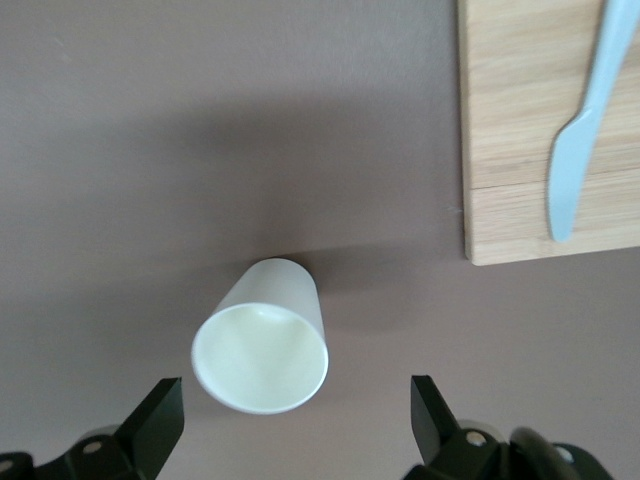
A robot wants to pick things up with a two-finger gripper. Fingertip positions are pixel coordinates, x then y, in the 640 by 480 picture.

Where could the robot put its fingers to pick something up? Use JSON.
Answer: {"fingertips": [[196, 314], [338, 351]]}

